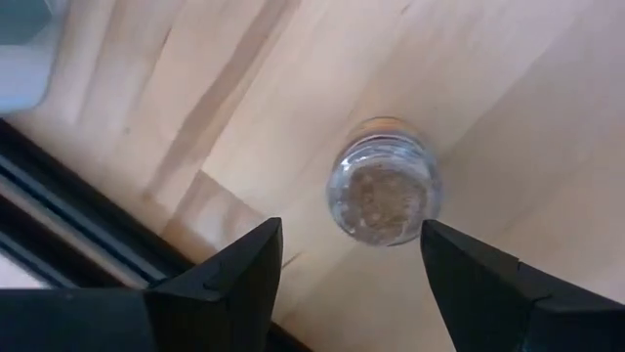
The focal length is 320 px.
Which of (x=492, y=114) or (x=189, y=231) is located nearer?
(x=492, y=114)

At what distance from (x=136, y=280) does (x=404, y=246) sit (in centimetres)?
17.2

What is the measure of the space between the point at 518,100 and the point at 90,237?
0.251 metres

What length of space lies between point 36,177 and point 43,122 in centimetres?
3.4

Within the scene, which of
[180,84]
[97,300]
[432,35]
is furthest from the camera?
[180,84]

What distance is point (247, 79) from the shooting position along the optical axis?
0.160 metres

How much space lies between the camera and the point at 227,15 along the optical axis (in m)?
0.151

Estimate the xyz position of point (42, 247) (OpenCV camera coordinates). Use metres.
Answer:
(-0.188, 0.047, 0.215)

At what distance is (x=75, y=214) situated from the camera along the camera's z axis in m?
0.195

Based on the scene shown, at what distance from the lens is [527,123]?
140 millimetres

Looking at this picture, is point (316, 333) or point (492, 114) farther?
point (316, 333)

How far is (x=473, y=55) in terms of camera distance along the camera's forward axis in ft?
0.443

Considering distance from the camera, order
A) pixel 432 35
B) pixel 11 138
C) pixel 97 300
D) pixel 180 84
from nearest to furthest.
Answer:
pixel 97 300, pixel 432 35, pixel 180 84, pixel 11 138

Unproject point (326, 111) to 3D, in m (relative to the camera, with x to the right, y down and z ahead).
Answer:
(0.006, -0.033, 0.157)

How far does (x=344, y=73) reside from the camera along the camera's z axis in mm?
149

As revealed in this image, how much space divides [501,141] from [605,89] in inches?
1.67

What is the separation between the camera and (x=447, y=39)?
13.5cm

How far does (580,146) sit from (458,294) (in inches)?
4.27

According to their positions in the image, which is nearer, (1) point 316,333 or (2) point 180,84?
(2) point 180,84

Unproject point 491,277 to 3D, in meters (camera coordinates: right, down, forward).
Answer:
(0.038, 0.021, 0.068)

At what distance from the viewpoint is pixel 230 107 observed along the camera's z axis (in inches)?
6.56

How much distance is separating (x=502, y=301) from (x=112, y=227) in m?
0.214

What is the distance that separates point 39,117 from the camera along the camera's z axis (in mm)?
194
